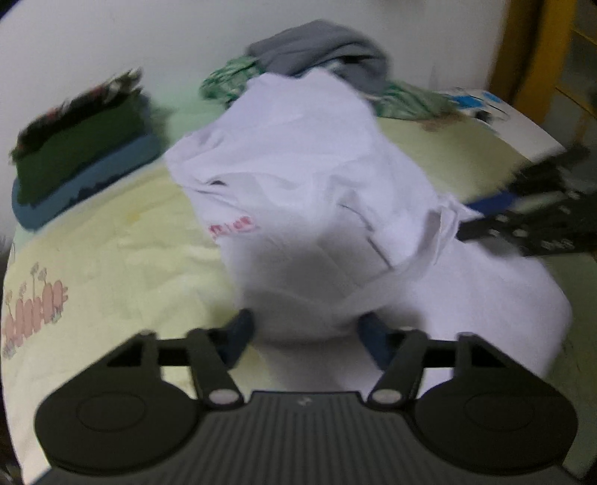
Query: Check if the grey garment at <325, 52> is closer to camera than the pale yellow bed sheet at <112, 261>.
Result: no
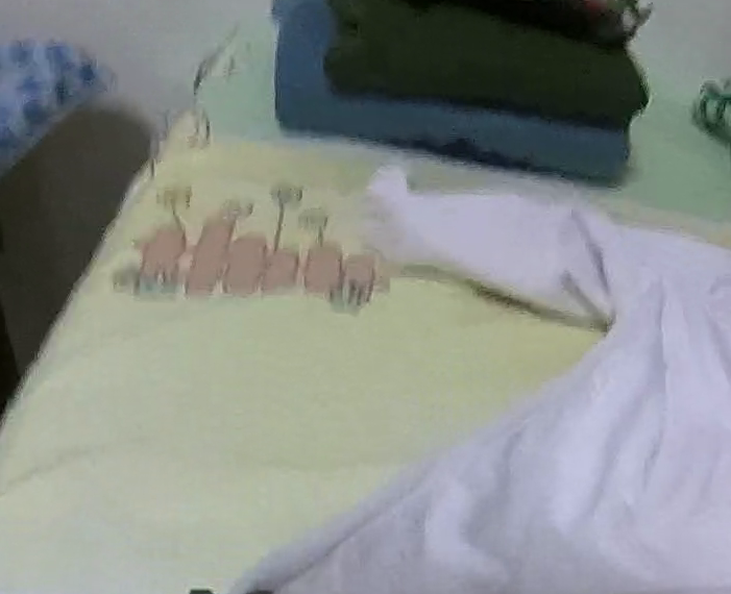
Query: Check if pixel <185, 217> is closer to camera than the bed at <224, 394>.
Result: no
